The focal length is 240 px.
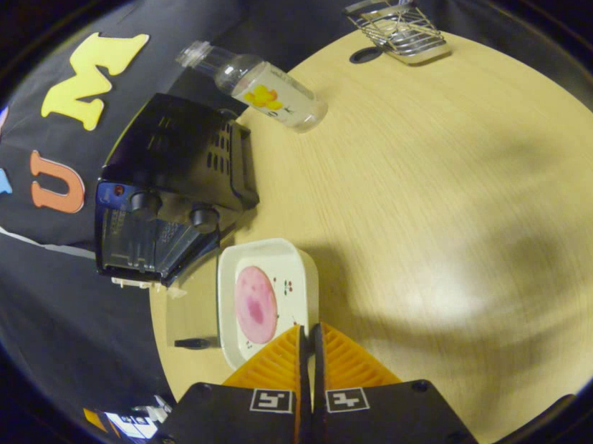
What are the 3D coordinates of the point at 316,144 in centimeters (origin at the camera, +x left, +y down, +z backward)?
(-2.2, -10.1, -24.8)

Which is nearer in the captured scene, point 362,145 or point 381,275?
point 381,275

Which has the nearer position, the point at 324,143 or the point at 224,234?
the point at 324,143

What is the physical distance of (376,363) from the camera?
8.5 cm

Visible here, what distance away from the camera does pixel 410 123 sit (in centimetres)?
17.3

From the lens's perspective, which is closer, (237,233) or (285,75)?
(285,75)

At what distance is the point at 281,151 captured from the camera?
291 millimetres

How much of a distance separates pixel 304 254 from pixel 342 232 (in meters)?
0.058

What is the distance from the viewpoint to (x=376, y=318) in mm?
149

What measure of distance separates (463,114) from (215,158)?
27.6 cm

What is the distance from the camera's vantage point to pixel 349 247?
0.607 ft

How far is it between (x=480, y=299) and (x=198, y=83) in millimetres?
701

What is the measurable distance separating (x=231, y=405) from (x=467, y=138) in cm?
23.2

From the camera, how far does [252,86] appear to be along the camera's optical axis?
18.4 centimetres

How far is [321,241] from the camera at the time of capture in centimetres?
20.6

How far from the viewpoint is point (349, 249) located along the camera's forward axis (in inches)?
7.28

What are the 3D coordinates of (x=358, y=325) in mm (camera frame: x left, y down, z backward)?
(-47, 90, -156)

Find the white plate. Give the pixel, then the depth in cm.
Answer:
[266, 261], 19.7 cm
